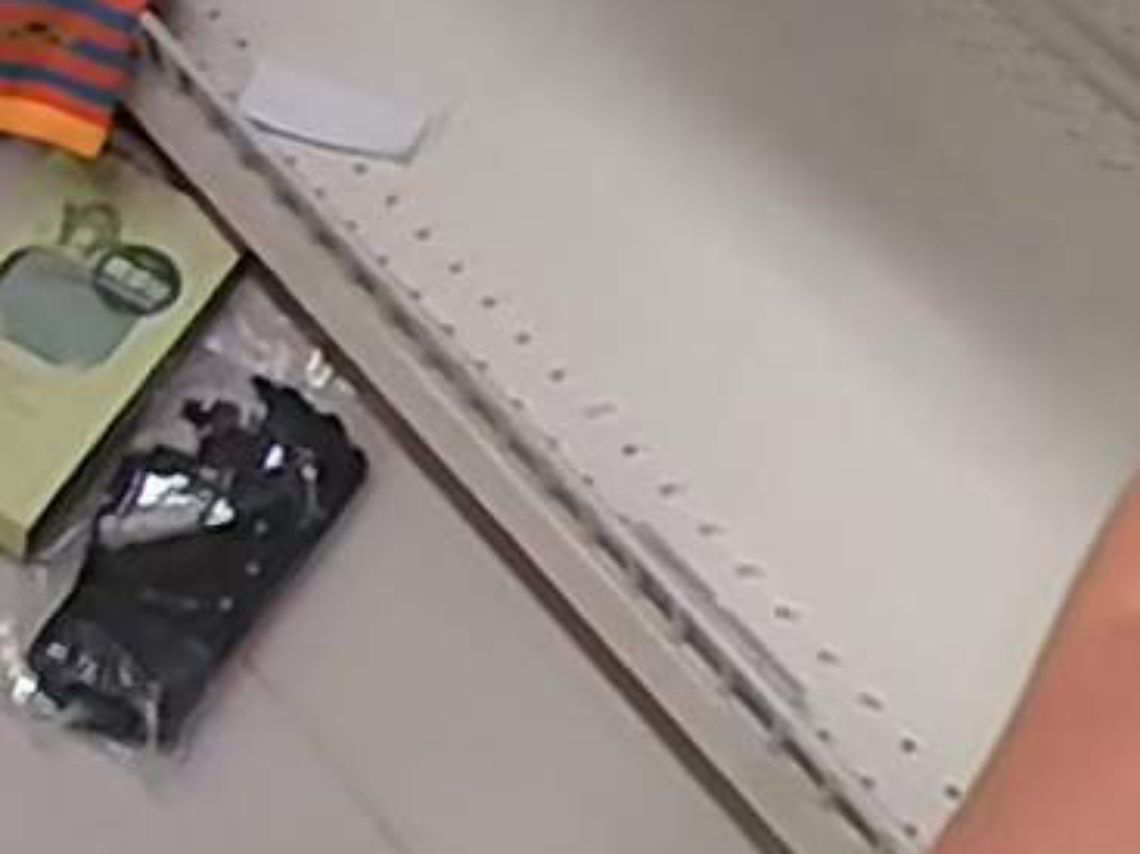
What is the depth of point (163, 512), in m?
0.941
